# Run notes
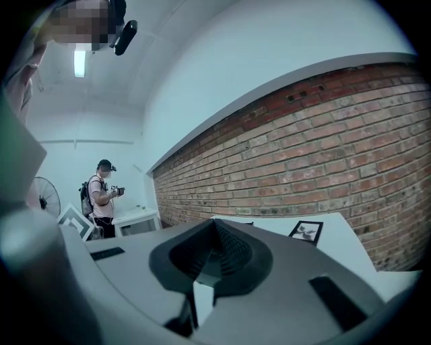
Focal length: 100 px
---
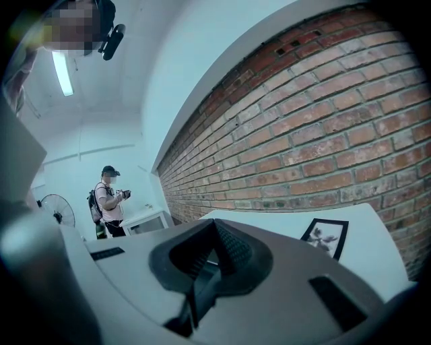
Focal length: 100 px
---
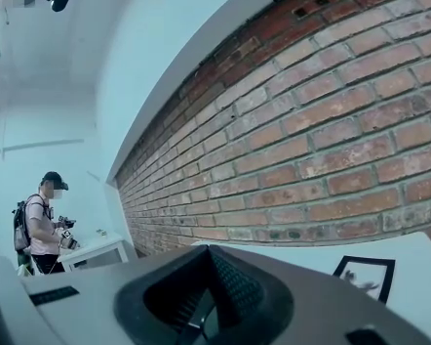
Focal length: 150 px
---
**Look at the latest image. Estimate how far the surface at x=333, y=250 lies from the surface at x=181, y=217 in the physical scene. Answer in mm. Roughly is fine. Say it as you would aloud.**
six hundred sixty-six millimetres

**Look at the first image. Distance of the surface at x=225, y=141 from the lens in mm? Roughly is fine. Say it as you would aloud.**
seven hundred two millimetres

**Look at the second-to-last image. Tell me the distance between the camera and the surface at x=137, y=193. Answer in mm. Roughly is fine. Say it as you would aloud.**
one thousand six hundred ninety millimetres

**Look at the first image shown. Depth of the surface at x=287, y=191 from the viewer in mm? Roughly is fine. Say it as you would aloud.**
four hundred fifty-nine millimetres

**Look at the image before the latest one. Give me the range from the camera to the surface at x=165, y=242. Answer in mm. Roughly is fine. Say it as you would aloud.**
sixty millimetres

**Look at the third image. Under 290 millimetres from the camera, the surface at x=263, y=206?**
no

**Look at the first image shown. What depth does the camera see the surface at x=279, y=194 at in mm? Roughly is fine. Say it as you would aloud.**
four hundred eighty-four millimetres

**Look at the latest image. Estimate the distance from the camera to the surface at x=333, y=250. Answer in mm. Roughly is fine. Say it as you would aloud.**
two hundred seventy-eight millimetres

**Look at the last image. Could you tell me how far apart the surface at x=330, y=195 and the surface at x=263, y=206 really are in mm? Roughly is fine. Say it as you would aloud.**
one hundred ninety-one millimetres

